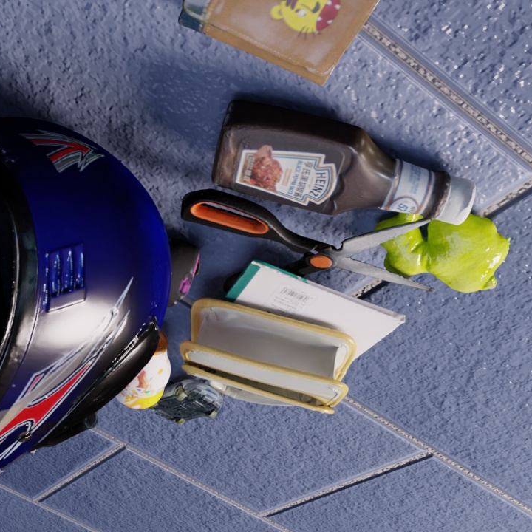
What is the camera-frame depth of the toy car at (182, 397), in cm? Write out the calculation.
Edges: (151, 407), (220, 407)
Physical size parallel to the image plane ≈ 8.4 cm
Size in pixels = 220 - 151 = 69 px
Focal length ≈ 680 px
Distance from the camera = focal length · physical size / size in pixels = 680 · 8.4 / 69 = 82.8 cm
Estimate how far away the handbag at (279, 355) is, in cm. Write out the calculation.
Edges: (180, 343), (347, 387)
Physical size parallel to the image plane ≈ 17.6 cm
Size in pixels = √((347 - 180)² + (387 - 343)²) = 173 px
Distance from the camera = focal length · physical size / size in pixels = 680 · 17.6 / 173 = 69.2 cm
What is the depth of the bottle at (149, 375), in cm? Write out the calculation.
Edges: (166, 336), (121, 403)
Physical size parallel to the image plane ≈ 9.1 cm
Size in pixels = √((166 - 121)² + (403 - 336)²) = 81 px
Distance from the camera = focal length · physical size / size in pixels = 680 · 9.1 / 81 = 76.4 cm
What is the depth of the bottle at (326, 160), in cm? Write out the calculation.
Edges: (218, 138), (473, 203)
Physical size parallel to the image plane ≈ 20.3 cm
Size in pixels = √((473 - 218)² + (203 - 138)²) = 263 px
Distance from the camera = focal length · physical size / size in pixels = 680 · 20.3 / 263 = 52.5 cm
